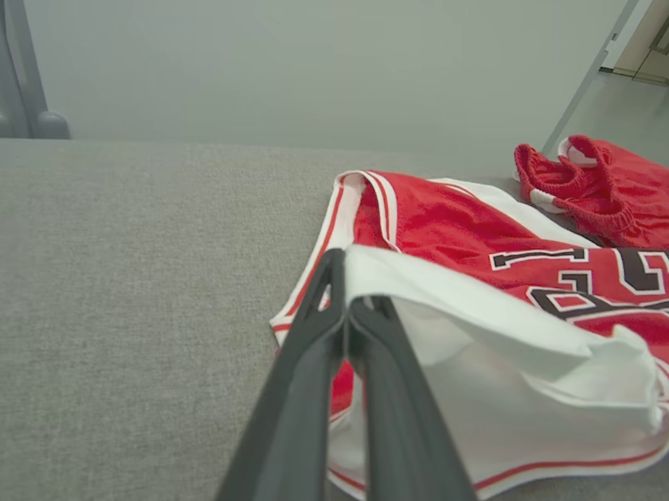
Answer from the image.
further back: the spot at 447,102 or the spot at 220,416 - The spot at 447,102.
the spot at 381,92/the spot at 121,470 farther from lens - The spot at 381,92.
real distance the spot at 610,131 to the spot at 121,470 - 2805 millimeters.
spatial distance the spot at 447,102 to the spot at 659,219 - 472 millimeters.
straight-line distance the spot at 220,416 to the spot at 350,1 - 586 millimeters.
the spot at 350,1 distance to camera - 550 millimeters.
